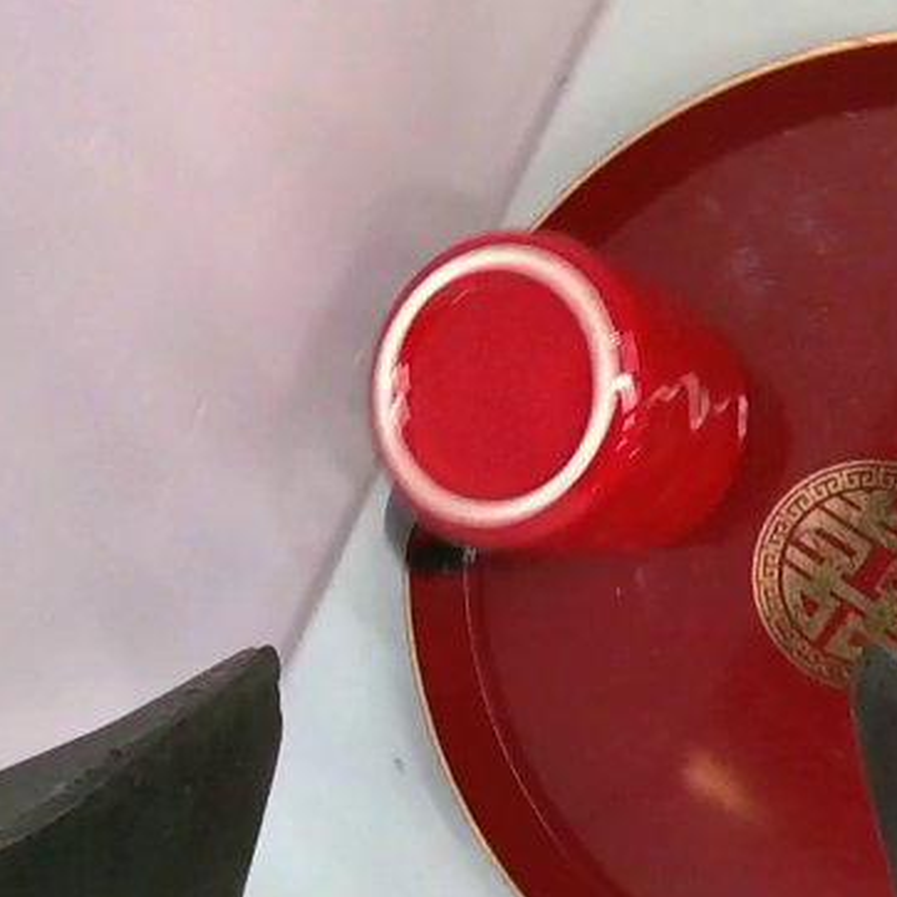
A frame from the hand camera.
Q: Give your best guess for how wide the red mug is. (in centimetres)
A: 7.9 centimetres
Q: Which has more distance from the camera: the gold emblem or the red mug?
A: the gold emblem
Q: Please estimate the real-world length of the red mug, taking its longest visible dimension. (in centimetres)
A: 11.2 centimetres
